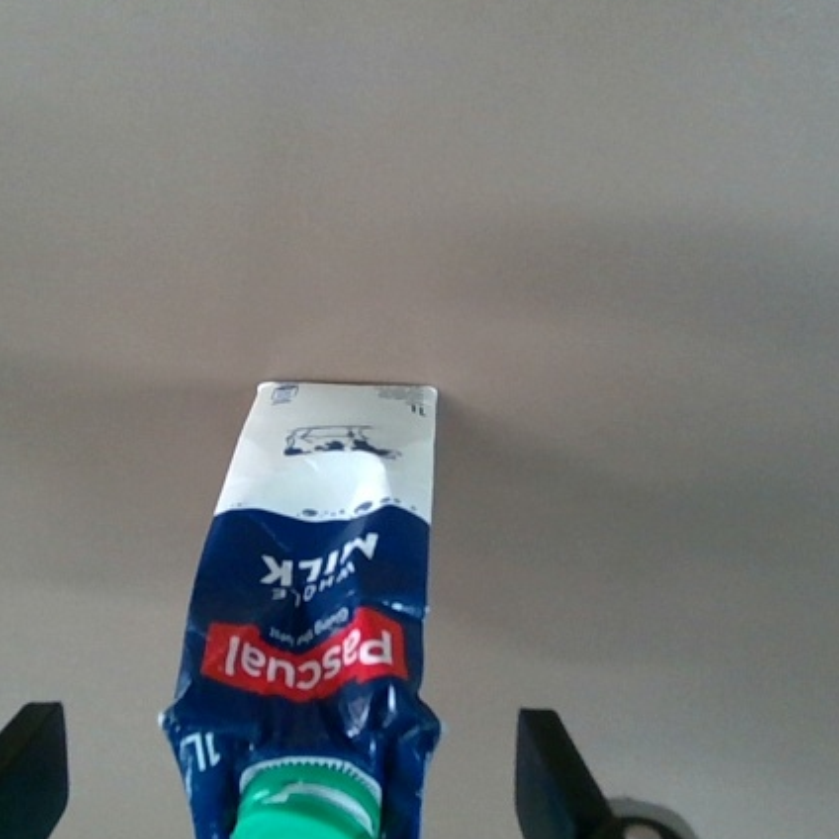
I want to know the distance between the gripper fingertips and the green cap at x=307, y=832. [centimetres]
Around 2 cm to the green cap at x=307, y=832.
